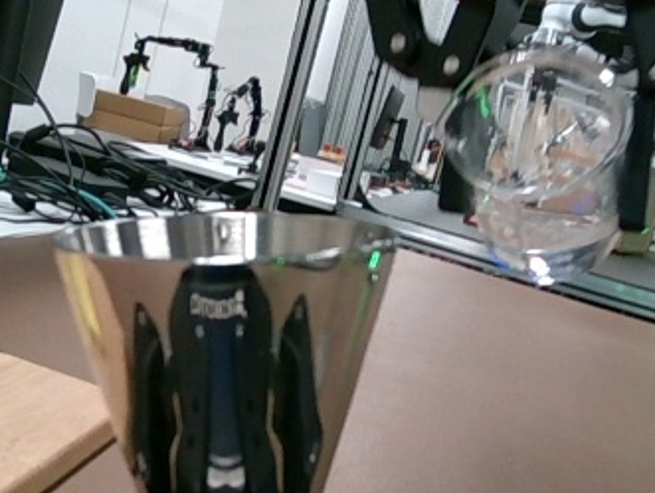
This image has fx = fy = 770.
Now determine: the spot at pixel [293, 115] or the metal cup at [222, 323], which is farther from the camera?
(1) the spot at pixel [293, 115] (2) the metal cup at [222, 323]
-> (1) the spot at pixel [293, 115]
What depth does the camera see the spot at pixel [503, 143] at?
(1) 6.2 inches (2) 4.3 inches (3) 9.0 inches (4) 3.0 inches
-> (3) 9.0 inches
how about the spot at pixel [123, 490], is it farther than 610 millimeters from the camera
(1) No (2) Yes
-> (1) No
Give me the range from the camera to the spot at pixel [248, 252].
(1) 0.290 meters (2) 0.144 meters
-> (2) 0.144 meters
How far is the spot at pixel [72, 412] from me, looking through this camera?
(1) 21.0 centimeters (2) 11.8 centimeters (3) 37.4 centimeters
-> (3) 37.4 centimeters
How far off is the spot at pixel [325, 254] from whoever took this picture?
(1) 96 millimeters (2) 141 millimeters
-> (1) 96 millimeters
